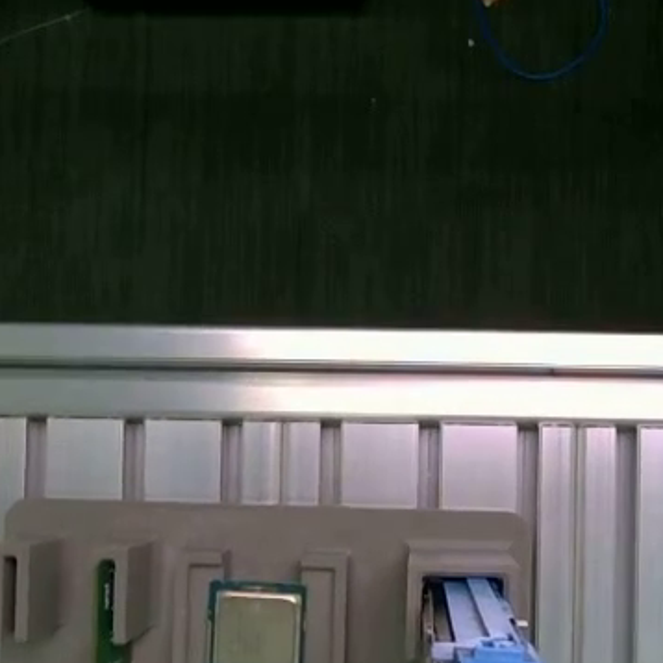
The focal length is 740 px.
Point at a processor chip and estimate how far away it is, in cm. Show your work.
Pixel: (256, 619)
Edge pixels: (210, 629), (302, 633)
Span in the image = sqrt((302 - 210)**2 + (633 - 629)**2) = 92 px
Physical span ~ 3.5 cm
Depth = focal length * physical span / span in the image = 740 * 3.5 / 92 = 28.2 cm
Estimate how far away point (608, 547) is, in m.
0.294
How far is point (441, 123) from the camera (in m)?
1.123
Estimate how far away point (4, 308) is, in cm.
110.6
